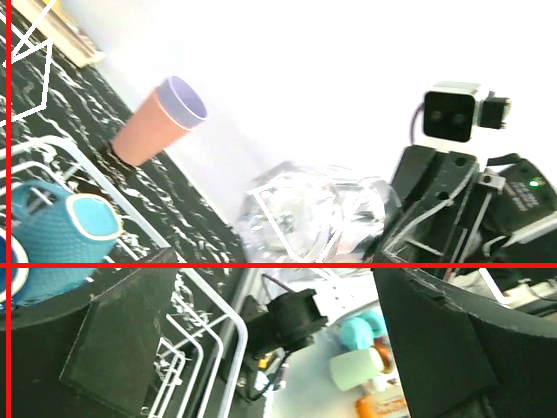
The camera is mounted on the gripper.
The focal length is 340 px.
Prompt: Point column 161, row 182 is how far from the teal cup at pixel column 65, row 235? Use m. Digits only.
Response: 0.370

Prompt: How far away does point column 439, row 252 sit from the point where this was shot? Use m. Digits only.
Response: 0.245

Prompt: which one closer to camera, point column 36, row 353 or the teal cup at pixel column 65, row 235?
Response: point column 36, row 353

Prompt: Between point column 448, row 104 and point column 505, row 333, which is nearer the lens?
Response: point column 505, row 333

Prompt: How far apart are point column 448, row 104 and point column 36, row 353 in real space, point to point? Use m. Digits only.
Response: 0.293

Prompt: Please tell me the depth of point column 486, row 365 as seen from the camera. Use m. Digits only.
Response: 0.071

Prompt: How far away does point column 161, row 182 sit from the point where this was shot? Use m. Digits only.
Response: 0.645

